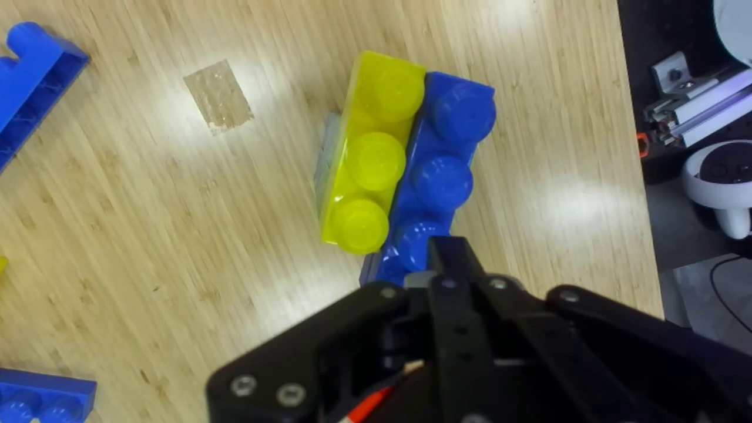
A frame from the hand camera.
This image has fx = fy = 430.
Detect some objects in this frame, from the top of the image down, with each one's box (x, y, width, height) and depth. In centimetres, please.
- blue toy block: [0, 22, 89, 150], 29.9 cm
- yellow toy block: [320, 51, 106, 203], 18.8 cm
- brown tape piece: [184, 60, 70, 75], 34.8 cm
- blue toy block: [360, 72, 136, 214], 18.6 cm
- white VR controller: [682, 140, 70, 100], 46.5 cm

